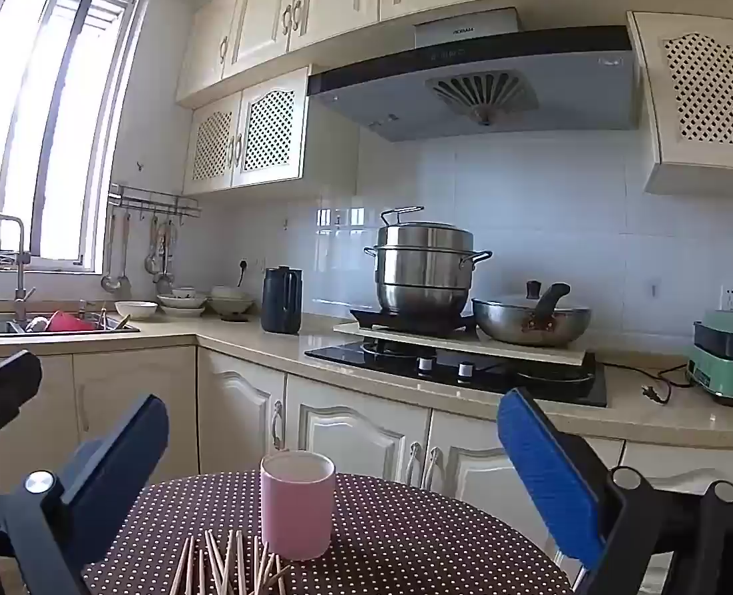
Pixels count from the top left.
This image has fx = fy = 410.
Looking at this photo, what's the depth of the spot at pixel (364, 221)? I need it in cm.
The camera is 166.1 centimetres from the spot at pixel (364, 221).
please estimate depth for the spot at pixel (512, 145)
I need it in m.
1.304 metres from the camera.
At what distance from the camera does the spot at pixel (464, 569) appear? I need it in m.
Depth: 0.354 metres.
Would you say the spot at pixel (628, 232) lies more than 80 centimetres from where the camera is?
yes
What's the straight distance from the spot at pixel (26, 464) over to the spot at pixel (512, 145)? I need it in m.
I get 1.850 metres.
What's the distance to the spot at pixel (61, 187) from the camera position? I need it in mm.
The spot at pixel (61, 187) sits about 1349 millimetres away.
